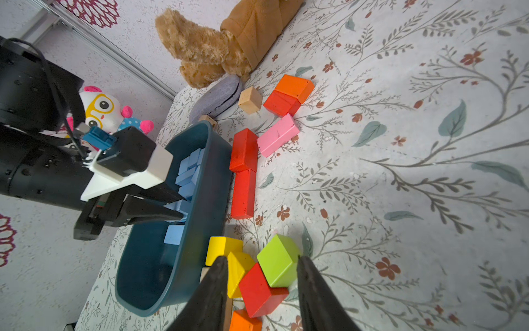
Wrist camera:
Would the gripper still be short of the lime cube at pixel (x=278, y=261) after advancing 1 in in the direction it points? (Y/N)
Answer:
Y
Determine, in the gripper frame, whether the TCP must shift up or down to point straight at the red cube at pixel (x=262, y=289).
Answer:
down
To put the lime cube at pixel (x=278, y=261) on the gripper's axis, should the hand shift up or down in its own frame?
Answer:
down
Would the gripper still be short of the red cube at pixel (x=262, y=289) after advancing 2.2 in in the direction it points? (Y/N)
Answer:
N
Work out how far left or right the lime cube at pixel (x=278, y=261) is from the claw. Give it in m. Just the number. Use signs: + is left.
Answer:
-0.014
